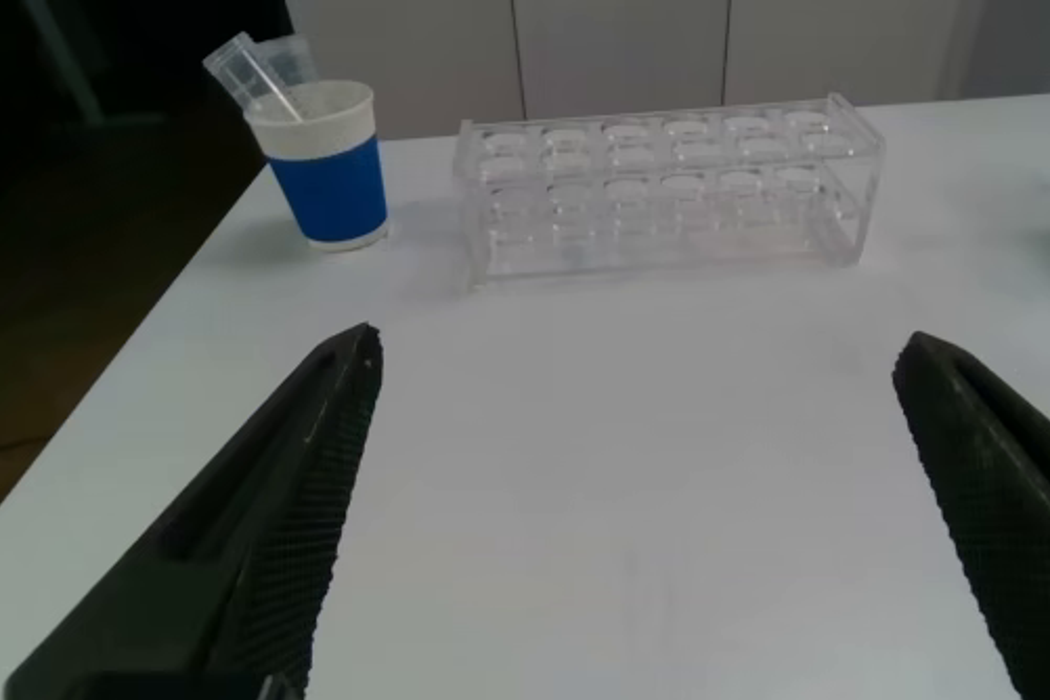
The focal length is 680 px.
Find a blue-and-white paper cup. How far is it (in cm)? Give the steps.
Location: (319, 149)
Edges: (306, 85), (327, 247)
Span in pixels = √((327 − 306)² + (247 − 85)²) = 163 px
Actual span ≈ 10.5 cm
Depth = focal length × actual span ÷ span in pixels = 680 × 10.5 ÷ 163 = 43.8 cm
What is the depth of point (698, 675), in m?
0.23
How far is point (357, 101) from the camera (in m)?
0.43
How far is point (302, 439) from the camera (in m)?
0.09
